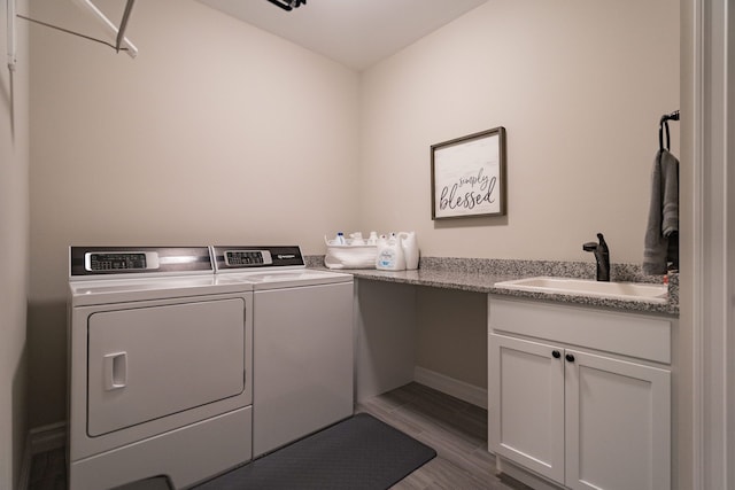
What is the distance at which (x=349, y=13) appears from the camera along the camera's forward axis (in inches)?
88.7

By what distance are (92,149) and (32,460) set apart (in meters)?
1.61

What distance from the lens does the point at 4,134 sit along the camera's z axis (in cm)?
100

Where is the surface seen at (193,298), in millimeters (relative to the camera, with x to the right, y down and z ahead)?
(-785, 243, 1476)

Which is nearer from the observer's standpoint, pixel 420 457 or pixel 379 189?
pixel 420 457

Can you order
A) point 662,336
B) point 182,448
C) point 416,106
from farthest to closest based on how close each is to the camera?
point 416,106, point 182,448, point 662,336

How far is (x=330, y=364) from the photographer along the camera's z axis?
1.95 meters

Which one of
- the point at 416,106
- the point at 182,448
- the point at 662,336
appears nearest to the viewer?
the point at 662,336

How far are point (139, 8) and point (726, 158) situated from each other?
2.80 meters

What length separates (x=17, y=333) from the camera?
1.24 meters

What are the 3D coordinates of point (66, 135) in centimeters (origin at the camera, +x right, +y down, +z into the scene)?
(-161, -58, 175)

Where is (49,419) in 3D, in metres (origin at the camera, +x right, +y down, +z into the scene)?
(-1.67, 0.92, 1.72)

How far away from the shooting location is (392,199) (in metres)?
2.77

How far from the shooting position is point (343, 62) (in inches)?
115

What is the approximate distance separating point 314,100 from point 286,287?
5.76 ft

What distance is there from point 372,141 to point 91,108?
1949 mm

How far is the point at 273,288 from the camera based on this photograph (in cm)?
172

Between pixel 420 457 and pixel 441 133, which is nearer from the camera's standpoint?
pixel 420 457

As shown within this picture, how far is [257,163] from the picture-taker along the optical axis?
2441mm

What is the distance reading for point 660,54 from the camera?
1482 millimetres

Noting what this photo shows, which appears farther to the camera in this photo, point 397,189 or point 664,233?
point 397,189

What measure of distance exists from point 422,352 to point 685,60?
7.30 feet

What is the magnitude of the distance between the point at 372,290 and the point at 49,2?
2.39 meters
